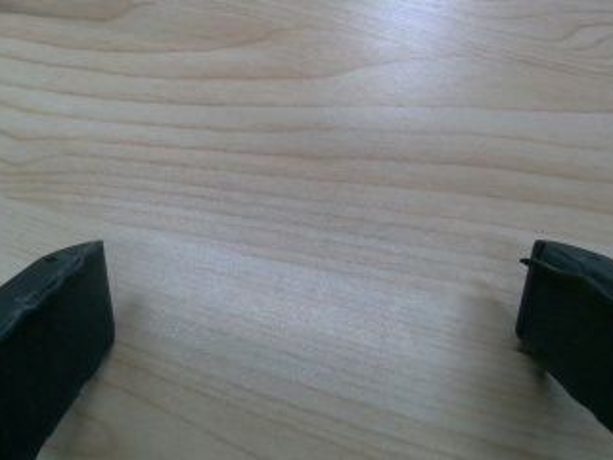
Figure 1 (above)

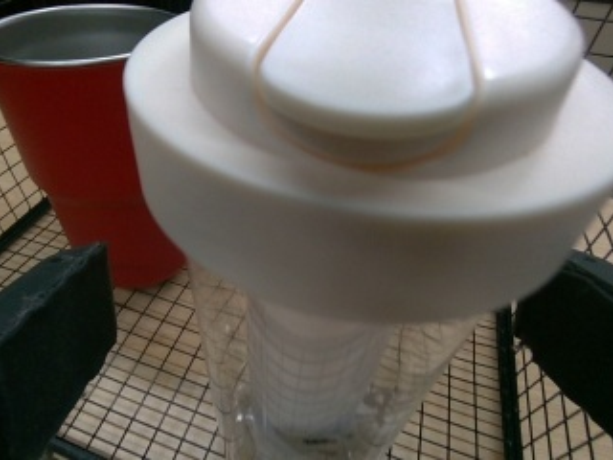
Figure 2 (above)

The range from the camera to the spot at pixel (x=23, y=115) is one hundred fifty millimetres.
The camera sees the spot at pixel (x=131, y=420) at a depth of one hundred eighty-seven millimetres.
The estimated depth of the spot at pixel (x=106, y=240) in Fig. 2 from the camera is one hundred ninety-seven millimetres.
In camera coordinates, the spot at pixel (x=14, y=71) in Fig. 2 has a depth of one hundred thirty-nine millimetres.
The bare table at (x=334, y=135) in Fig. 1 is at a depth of one hundred twenty-five millimetres.
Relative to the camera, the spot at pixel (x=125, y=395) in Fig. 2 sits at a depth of one hundred ninety-five millimetres.
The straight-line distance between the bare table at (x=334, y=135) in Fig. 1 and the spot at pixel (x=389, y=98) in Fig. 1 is twenty-four millimetres.
